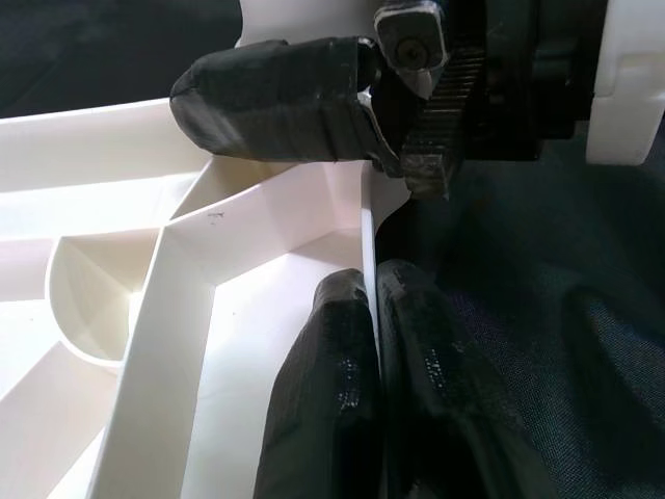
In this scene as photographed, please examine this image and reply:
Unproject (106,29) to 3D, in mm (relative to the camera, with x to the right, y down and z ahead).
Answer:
(-153, -146, 276)

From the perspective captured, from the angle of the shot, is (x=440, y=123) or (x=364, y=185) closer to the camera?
(x=440, y=123)

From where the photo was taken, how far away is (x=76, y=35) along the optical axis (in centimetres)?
27.8

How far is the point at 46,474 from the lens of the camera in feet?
0.390

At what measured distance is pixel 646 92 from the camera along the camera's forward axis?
0.072m

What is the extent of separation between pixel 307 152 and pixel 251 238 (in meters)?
0.055

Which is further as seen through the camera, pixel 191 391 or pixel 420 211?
pixel 420 211

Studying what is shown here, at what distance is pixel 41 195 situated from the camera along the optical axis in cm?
19.3

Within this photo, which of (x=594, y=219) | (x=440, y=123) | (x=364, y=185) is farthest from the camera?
(x=594, y=219)

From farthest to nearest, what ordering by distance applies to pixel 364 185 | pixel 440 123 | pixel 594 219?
pixel 594 219, pixel 364 185, pixel 440 123

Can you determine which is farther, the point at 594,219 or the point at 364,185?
the point at 594,219

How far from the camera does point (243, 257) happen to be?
5.80 inches

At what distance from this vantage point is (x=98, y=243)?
0.445 feet

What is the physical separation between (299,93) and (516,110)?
4.3 cm

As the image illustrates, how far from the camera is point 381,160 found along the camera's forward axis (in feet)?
0.292

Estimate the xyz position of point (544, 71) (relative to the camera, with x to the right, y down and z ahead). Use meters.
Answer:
(0.037, -0.032, 0.076)

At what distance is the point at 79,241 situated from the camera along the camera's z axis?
0.135 metres

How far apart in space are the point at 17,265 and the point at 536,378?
0.589ft

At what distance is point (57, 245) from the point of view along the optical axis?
13.3 centimetres

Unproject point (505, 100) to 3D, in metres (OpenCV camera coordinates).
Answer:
(0.032, -0.029, 0.080)

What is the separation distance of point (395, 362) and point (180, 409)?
78 mm

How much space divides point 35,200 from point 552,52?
0.213 meters

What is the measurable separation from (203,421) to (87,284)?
6.0cm
